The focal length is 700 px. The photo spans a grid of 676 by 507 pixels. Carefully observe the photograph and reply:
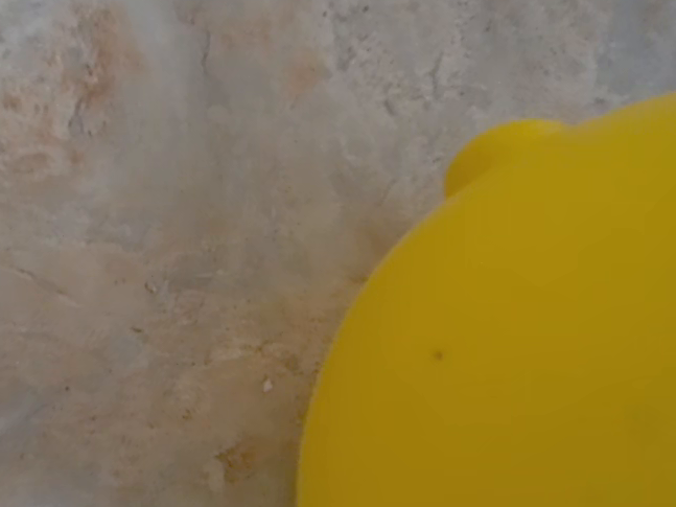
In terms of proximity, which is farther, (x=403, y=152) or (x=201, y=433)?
(x=403, y=152)

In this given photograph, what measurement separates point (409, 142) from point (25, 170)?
65 millimetres

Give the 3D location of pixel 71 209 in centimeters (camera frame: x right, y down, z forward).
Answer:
(-3.6, -0.6, 9.0)

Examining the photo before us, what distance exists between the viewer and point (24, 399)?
0.087 meters

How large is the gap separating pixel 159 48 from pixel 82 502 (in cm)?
6.1

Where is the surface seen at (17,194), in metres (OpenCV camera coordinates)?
(-0.042, -0.007, 0.085)

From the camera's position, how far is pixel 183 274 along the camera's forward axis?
0.101 m

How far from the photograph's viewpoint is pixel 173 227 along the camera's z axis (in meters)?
0.100

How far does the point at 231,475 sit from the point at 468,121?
70mm

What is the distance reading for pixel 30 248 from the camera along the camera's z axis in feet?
0.285

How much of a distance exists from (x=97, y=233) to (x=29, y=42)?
2.5cm

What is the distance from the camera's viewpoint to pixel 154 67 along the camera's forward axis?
9.7 cm

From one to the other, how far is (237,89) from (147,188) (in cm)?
2.0

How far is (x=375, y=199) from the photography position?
123 mm

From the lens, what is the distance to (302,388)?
0.115m

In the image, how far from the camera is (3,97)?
0.275 ft

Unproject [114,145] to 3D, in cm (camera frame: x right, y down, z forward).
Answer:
(-3.1, -1.4, 9.4)

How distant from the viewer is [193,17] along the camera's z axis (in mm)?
100
